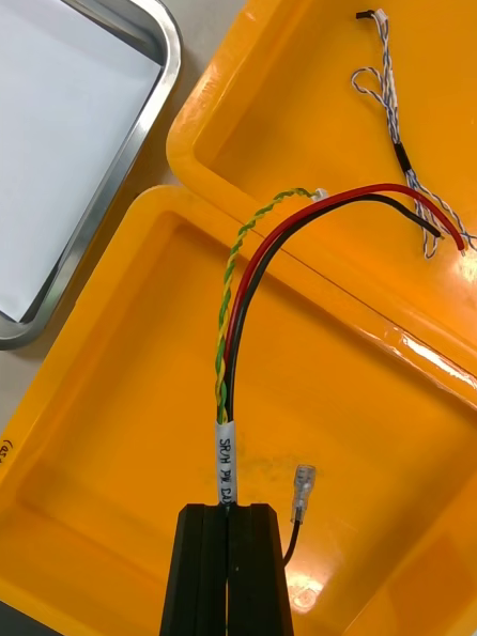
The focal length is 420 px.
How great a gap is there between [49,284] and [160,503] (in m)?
0.196

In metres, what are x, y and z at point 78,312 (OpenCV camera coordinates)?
(-0.096, -0.003, 0.251)

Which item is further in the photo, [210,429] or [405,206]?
[210,429]

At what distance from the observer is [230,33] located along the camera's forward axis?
0.727ft

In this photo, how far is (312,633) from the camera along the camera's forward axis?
0.367 m

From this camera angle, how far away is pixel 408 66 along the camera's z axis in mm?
282

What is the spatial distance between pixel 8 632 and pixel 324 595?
26.7cm

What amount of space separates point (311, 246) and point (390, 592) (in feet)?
0.983

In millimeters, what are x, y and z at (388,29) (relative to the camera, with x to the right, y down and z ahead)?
(100, -193, 278)

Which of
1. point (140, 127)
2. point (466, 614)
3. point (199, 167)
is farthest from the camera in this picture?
point (466, 614)

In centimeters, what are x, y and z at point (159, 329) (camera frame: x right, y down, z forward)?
(-5.9, 0.9, 31.8)

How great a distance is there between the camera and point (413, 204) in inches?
11.78

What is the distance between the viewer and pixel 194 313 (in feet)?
1.036

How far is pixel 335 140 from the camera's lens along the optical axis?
292mm

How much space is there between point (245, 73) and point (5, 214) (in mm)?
196

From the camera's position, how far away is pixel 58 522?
0.346m

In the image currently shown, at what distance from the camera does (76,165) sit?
29.5cm

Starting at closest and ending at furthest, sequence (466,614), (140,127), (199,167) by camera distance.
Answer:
(199,167) → (140,127) → (466,614)

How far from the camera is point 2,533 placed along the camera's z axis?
0.314m

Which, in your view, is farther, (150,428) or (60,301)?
(150,428)

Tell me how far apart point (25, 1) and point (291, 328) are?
0.290 meters

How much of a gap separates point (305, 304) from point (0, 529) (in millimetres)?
286

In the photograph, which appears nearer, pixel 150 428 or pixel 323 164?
pixel 323 164
